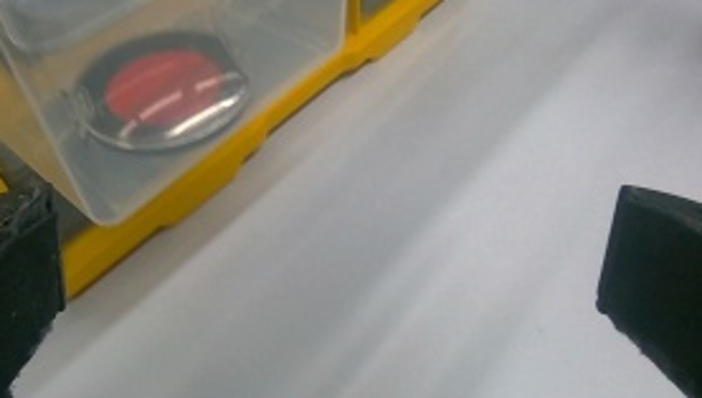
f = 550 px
Prompt: Determine whether the spot at pixel 74,21 or the spot at pixel 660,59 is closer to the camera.
Response: the spot at pixel 74,21

Prompt: distance from camera to the spot at pixel 274,128 (inches)? Roughly is fine.
Response: 14 in

Prompt: Depth estimate for the spot at pixel 356,133, please. Measure in inches. Roughly is fine.
Response: 14 in

Prompt: The spot at pixel 685,188 vs the spot at pixel 79,3, which is nearer the lens?
Response: the spot at pixel 79,3

Prompt: Quick one: depth of the spot at pixel 530,89 (inches)? Roughly is fine.
Response: 15 in

Prompt: Can you measure the spot at pixel 274,128 to the spot at pixel 530,89 (inches)? Roughly is fine.
Response: 7 in

